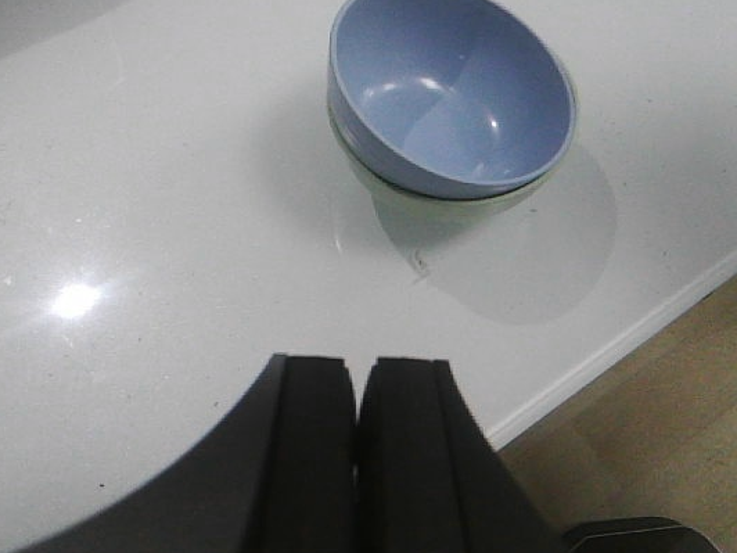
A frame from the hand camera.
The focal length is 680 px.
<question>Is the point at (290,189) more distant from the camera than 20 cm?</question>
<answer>yes</answer>
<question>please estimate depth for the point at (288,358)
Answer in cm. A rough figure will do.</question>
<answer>I'd say 11 cm.</answer>
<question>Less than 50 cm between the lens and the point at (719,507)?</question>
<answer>no</answer>
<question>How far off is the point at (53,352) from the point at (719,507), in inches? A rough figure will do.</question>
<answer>About 42 in apart.</answer>
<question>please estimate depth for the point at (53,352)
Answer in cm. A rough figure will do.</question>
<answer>35 cm from the camera.</answer>
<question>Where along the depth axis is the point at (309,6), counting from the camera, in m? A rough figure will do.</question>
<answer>0.46 m.</answer>
